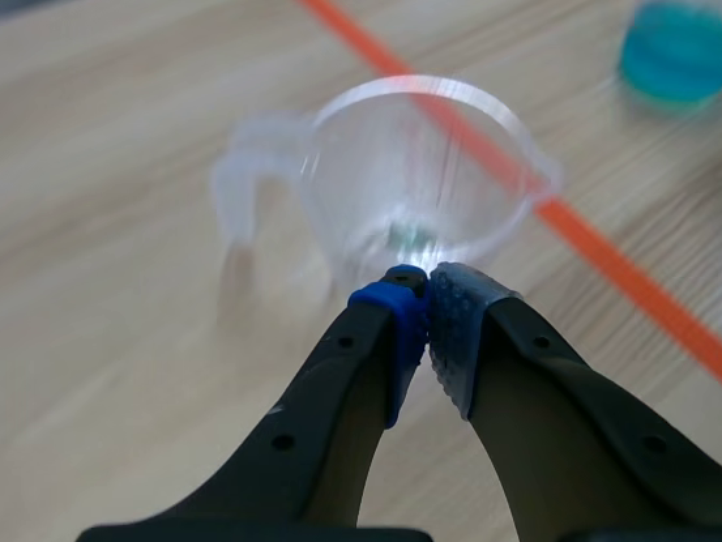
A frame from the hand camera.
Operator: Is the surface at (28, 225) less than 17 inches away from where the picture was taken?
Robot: Yes
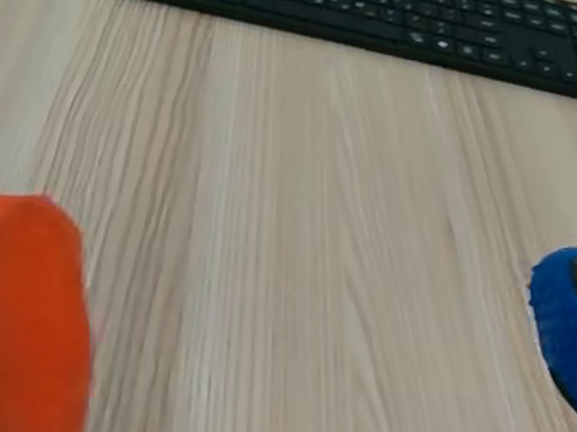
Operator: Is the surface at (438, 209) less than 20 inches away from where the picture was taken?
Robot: Yes
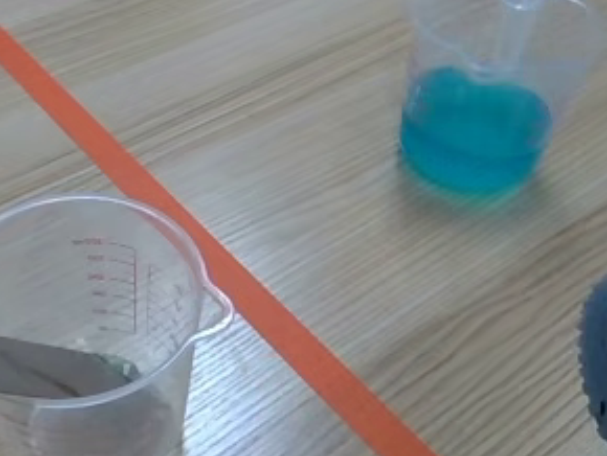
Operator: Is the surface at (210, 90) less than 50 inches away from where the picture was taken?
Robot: Yes
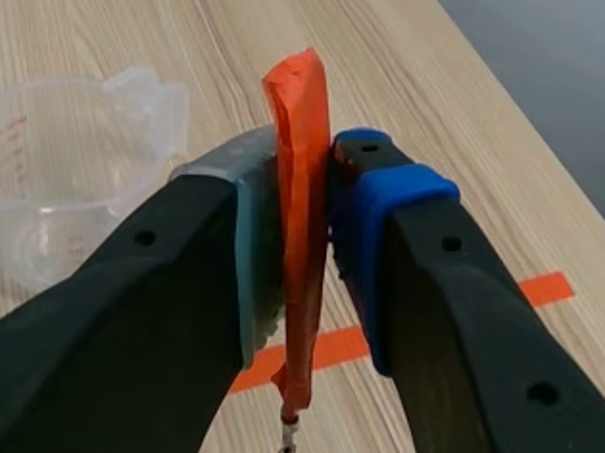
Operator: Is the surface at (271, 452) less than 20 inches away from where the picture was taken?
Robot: Yes
